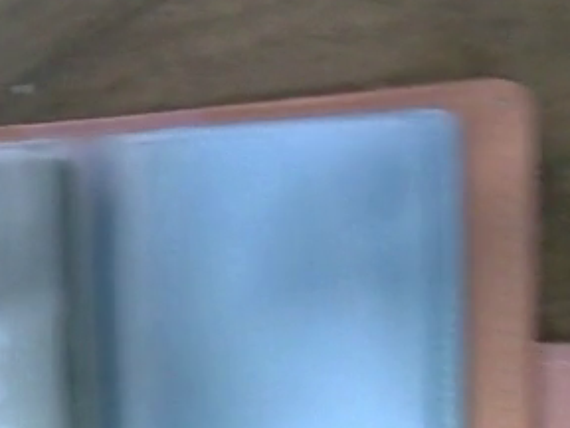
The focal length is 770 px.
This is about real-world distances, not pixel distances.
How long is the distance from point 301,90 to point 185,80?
2.4 cm

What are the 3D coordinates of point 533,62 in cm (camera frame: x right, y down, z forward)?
(3.8, -2.3, 12.3)

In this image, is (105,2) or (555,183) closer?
(555,183)

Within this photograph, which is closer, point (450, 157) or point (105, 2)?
point (450, 157)

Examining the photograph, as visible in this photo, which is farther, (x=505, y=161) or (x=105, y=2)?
(x=105, y=2)

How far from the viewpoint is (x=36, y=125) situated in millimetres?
164

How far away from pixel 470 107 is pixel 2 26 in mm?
104

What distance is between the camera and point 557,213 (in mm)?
123

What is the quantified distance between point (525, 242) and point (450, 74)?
0.03m

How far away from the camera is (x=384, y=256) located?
128mm

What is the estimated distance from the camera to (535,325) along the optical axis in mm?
125

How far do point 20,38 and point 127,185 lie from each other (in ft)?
0.15

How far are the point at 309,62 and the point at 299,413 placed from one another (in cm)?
6.2

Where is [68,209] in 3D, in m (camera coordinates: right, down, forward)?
(-0.043, -0.001, 0.150)

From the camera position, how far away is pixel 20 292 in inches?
6.14

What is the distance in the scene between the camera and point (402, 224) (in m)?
0.13

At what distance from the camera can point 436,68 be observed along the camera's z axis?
0.424ft

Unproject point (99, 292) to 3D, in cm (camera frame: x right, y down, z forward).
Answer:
(-3.6, 1.5, 14.8)

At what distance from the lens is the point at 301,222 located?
13.3 centimetres

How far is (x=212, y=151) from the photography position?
0.457 feet
